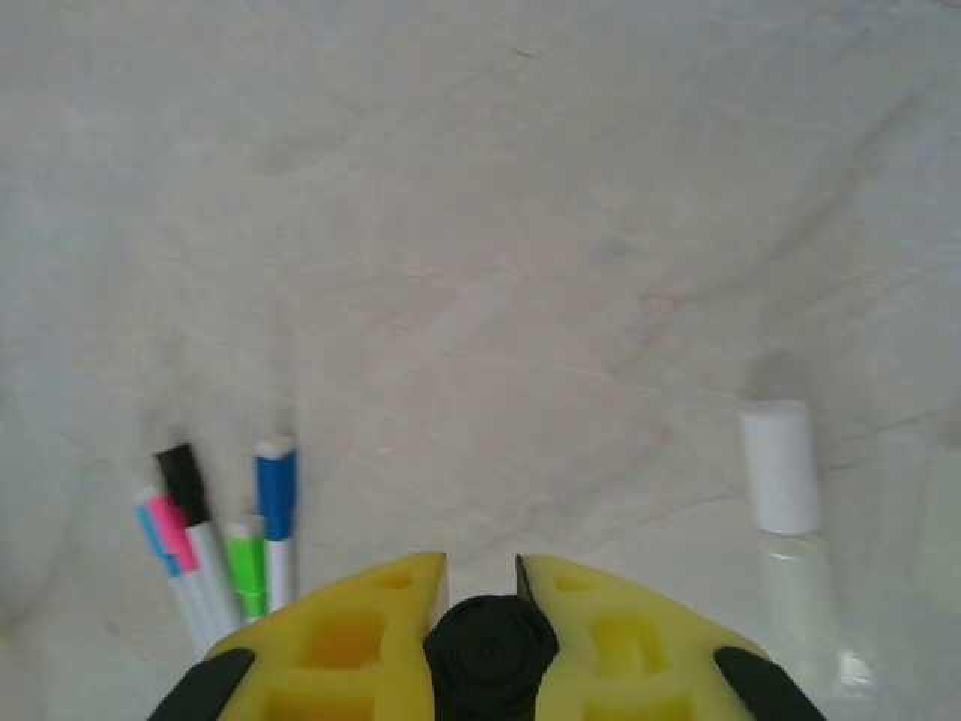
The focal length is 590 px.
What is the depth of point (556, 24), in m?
0.16
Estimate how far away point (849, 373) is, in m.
0.15
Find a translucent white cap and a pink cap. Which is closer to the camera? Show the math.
Translucent white cap: pixel (775, 427), depth ≈ 15.3 cm
Pink cap: pixel (168, 518), depth ≈ 25.1 cm
Depths: 15.3 < 25.1
Answer: translucent white cap
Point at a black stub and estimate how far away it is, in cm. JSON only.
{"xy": [491, 649], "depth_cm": 7.1}
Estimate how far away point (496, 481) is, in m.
0.19
